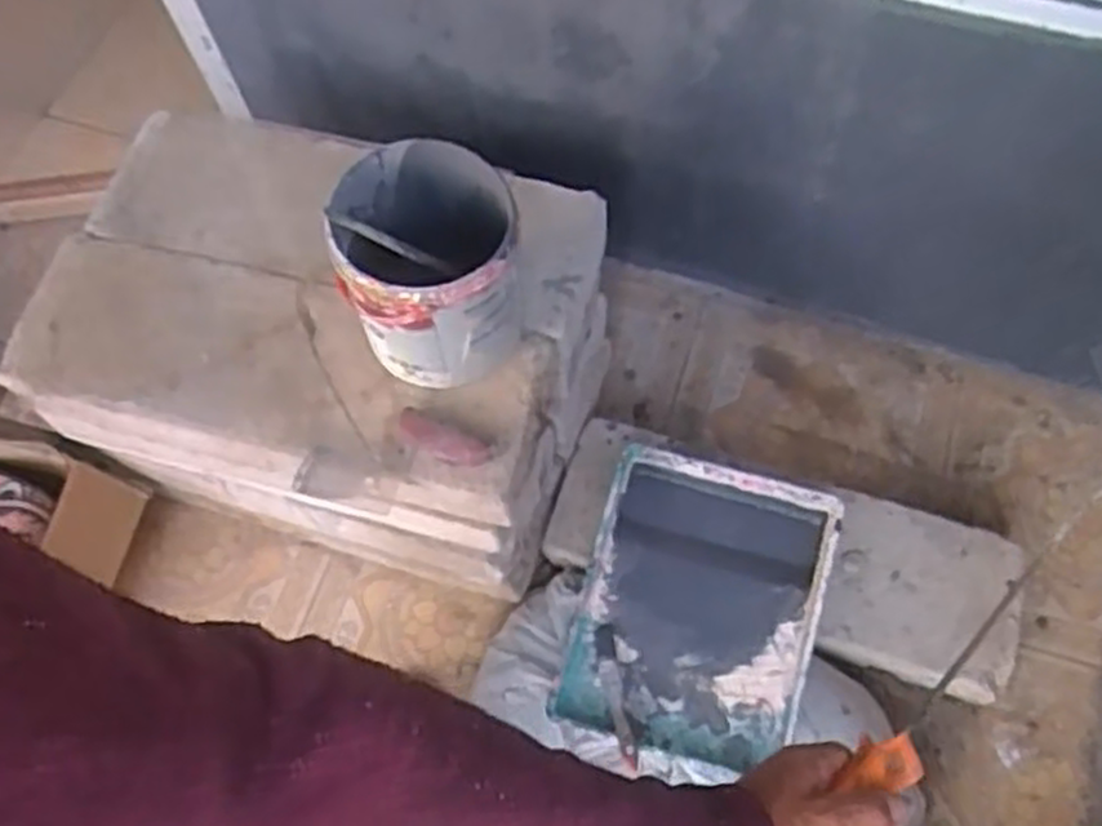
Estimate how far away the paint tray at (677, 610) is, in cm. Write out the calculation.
Endpoints: (739, 470), (655, 776)
Physical size ≈ 38.8 cm
Size in the image = √((739 − 655)² + (776 − 470)²) = 317 px
Focal length ≈ 960 px
Distance = focal length × physical size / size in the image = 960 × 38.8 / 317 = 117.5 cm
